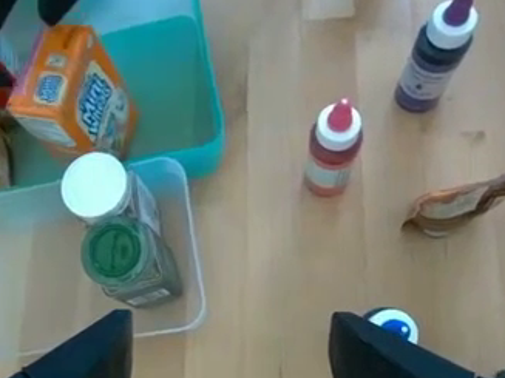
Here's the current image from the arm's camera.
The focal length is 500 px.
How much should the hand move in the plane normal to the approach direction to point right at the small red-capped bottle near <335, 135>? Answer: 8.5 cm to the right and 1.4 cm up
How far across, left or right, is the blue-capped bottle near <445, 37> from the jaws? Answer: 15.9 cm to the right
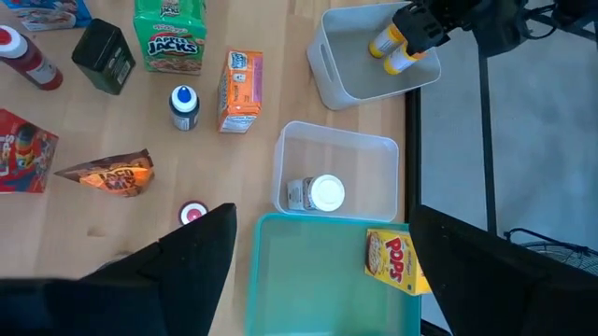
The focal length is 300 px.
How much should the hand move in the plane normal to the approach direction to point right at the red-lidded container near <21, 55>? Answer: 29.1 cm to the left and 5.3 cm up
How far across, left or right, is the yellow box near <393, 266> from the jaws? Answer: 12.4 cm to the right
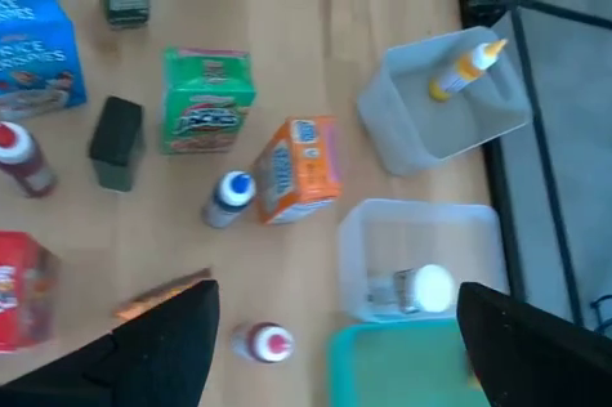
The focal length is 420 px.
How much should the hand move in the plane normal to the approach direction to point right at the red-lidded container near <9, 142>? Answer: 22.0 cm to the left and 1.0 cm up
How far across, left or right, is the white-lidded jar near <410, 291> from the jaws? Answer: 8.8 cm to the right
